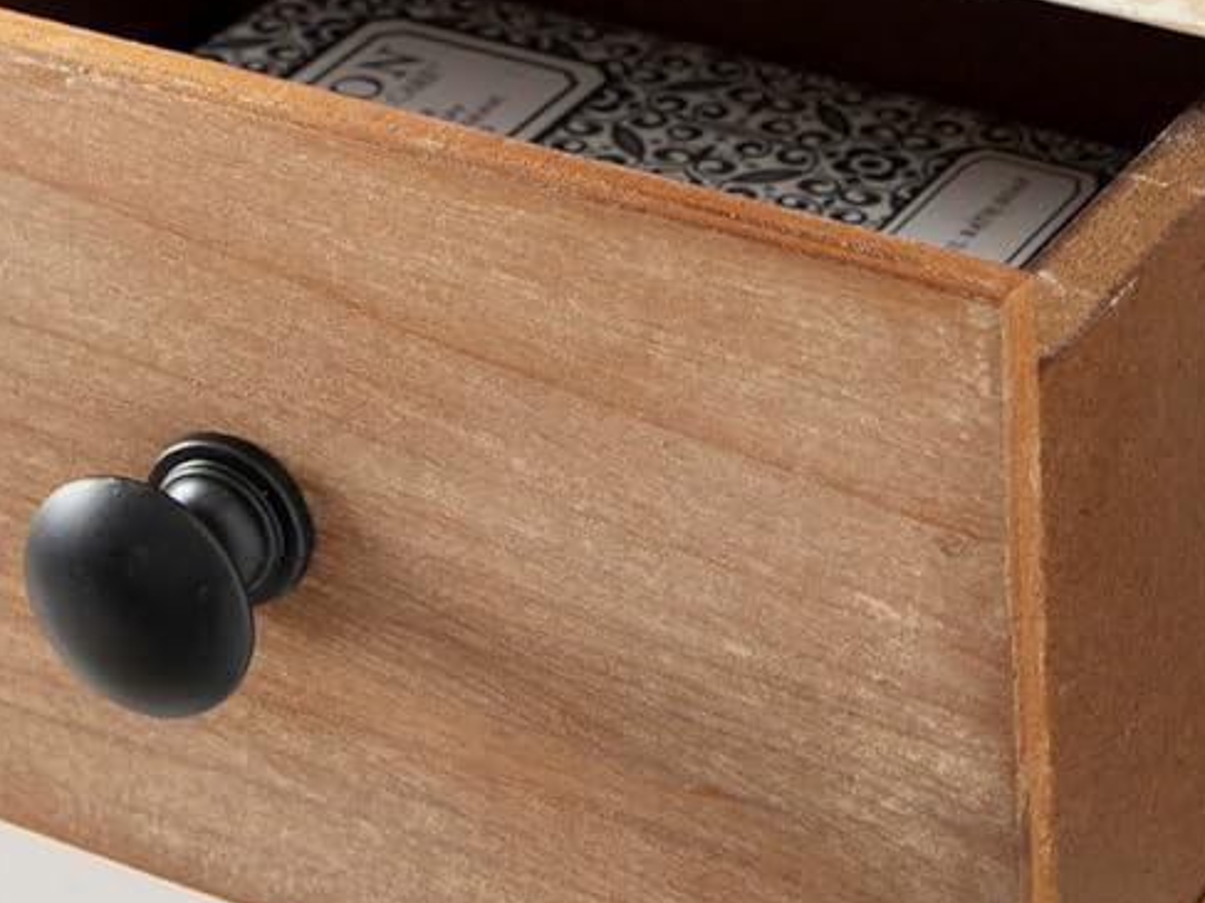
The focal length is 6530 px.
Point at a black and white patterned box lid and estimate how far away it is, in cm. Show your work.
Pixel: (674, 112)
Opposite edges: (238, 23), (1089, 201)
Apparent size = √((1089 − 238)² + (201 − 23)²) = 869 px
Real size ≈ 10.5 cm
Distance from the camera = focal length × real size / apparent size = 6530 × 10.5 / 869 = 78.9 cm
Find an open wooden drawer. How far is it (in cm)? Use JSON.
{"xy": [493, 404], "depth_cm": 67.8}
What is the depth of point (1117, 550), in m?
0.676
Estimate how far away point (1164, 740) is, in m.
0.692
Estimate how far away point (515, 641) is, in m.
0.683
